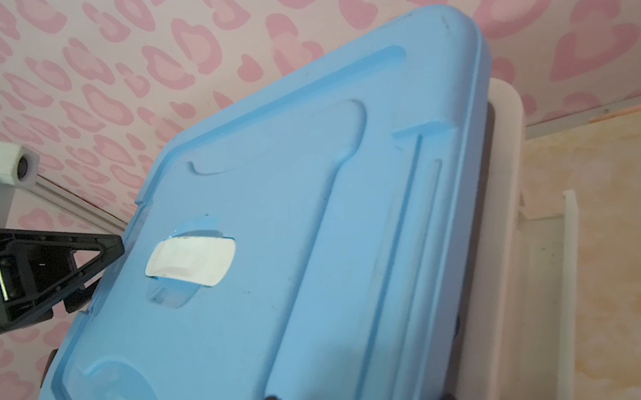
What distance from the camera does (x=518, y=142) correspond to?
157mm

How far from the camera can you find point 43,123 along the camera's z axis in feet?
2.165

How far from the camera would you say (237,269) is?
0.166 m

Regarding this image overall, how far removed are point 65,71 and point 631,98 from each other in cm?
70.1

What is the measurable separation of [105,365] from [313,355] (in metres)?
0.207

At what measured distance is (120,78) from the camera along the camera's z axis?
1.688 ft

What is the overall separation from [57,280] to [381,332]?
27.6 cm

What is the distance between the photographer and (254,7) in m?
0.374

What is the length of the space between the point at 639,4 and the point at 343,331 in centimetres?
35.3

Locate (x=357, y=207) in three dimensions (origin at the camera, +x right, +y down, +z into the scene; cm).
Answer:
(1.5, 0.3, 13.0)

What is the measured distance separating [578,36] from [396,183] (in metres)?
0.300

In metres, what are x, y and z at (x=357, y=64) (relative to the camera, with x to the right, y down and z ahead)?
(0.019, -0.062, 0.172)

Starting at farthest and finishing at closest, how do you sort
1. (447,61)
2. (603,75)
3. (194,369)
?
(603,75) → (194,369) → (447,61)

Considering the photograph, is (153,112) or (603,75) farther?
(153,112)

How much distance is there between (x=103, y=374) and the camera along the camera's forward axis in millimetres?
243

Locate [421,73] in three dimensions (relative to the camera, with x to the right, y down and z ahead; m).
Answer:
(0.040, -0.046, 0.134)

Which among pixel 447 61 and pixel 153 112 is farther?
pixel 153 112

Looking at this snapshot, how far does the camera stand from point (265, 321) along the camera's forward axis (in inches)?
5.37

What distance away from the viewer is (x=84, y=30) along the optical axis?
464 millimetres

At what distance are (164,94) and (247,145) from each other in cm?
35.4

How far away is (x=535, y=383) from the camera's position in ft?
0.406

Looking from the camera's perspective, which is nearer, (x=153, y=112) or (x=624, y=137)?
(x=624, y=137)

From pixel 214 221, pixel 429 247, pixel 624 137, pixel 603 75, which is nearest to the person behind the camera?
pixel 429 247
